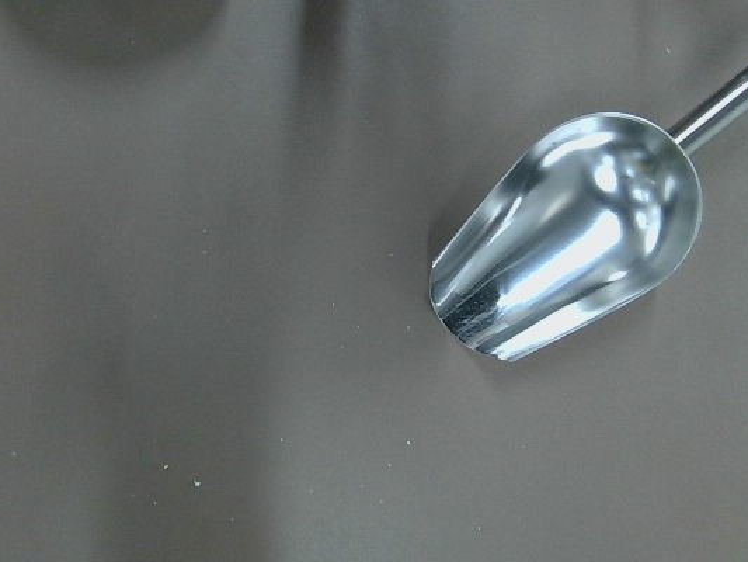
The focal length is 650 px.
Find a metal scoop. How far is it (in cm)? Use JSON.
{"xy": [570, 235], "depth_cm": 34.6}
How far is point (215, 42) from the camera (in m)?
0.368
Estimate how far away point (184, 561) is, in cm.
35.1
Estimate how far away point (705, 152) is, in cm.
37.8
